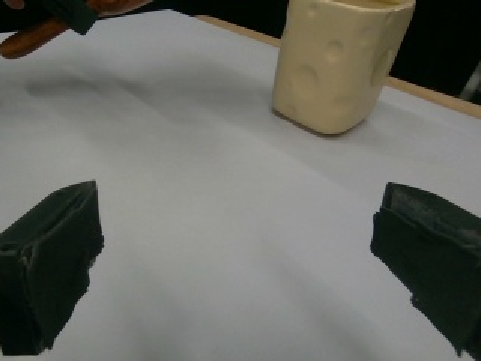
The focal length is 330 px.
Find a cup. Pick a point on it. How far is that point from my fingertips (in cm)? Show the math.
Where the fingertips would meet: pixel (229, 199), depth ≈ 11.2 cm
Cup: pixel (343, 36), depth ≈ 24.7 cm
Forward = object depth − fingertip depth = 24.7 − 11.2 = 13.5 cm
Right of the fingertips ≈ 9.7 cm
Down from the fingertips ≈ -11.5 cm
Straight-line distance = √(forward² + right² + down²) = √(13.5² + 9.7² + (-11.5)²) = 20.2 cm
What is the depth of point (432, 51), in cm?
149.0
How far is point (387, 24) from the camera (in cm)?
24.2
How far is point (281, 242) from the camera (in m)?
0.207
